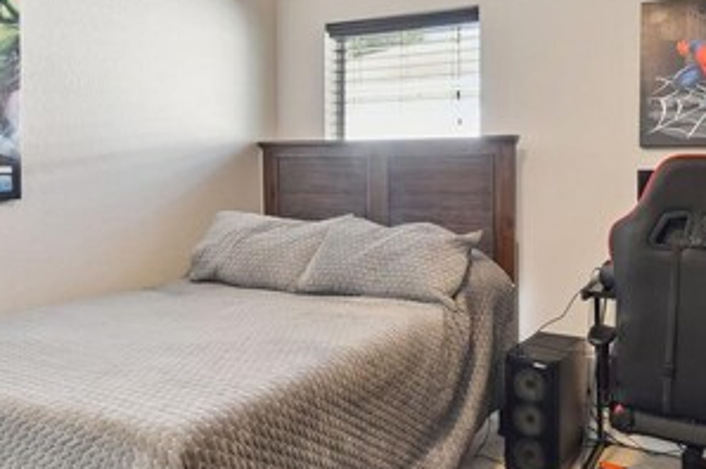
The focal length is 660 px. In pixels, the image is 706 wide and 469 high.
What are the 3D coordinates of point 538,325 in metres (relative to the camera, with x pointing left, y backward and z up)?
(-0.93, -3.27, -0.44)

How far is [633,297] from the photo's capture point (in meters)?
2.12

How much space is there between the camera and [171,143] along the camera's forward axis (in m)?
3.45

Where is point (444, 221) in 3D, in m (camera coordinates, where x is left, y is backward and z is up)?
(-0.48, -3.40, 0.08)

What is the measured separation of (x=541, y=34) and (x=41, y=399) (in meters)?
2.60

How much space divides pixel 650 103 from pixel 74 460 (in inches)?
102

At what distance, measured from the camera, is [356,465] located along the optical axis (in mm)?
2012

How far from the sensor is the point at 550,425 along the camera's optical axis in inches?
106

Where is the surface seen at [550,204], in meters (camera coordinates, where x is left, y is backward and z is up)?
(-0.98, -3.18, 0.15)

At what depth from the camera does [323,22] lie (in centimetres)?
384

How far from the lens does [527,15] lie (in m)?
3.16

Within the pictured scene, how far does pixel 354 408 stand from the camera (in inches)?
80.2

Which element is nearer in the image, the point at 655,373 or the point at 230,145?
the point at 655,373

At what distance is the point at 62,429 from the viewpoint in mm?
1595

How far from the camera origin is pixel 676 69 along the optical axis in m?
2.77

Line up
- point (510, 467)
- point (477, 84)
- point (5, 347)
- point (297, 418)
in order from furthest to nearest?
point (477, 84) > point (510, 467) > point (5, 347) > point (297, 418)

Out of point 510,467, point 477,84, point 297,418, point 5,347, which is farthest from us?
point 477,84

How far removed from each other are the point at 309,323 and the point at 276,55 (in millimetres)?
2156

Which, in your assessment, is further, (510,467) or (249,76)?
(249,76)

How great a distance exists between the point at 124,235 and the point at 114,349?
1231mm

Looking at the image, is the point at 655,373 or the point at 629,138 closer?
the point at 655,373

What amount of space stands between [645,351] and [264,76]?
2732mm

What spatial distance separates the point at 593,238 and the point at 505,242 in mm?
421
